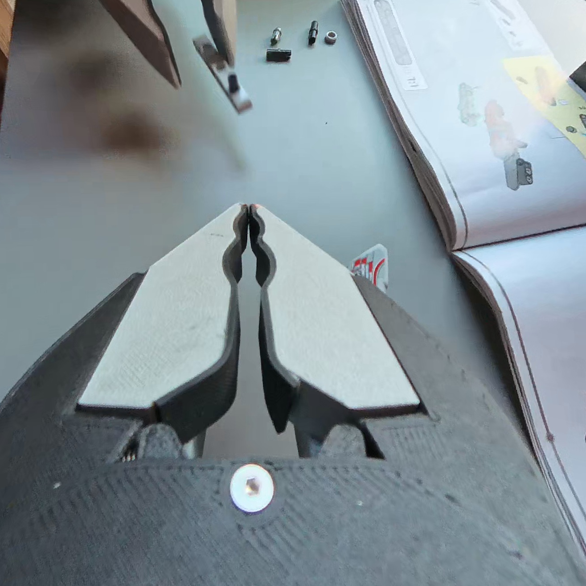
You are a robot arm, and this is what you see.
the black connector at column 278, row 54 distance from lens: 21.1 centimeters.
distance from camera to the point at column 329, row 347: 7.9 centimeters.
foreground pick, the point at column 104, row 256 vs the point at column 77, row 15: The point at column 104, row 256.
